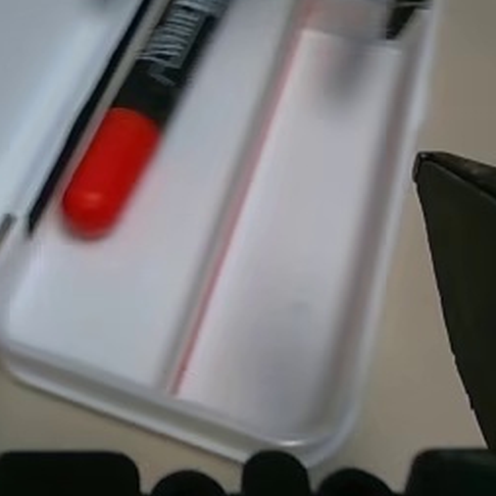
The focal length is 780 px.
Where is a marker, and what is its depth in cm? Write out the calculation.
Location: (120, 151)
Endpoints: (136, 62), (185, 87)
Span in pixels = √((185 - 136)² + (87 - 62)²) = 55 px
True span ≈ 1.5 cm
Distance = focal length · true span / span in pixels = 780 · 1.5 / 55 = 21.3 cm
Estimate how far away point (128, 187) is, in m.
0.20
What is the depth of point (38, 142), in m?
0.20
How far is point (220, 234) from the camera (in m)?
0.19
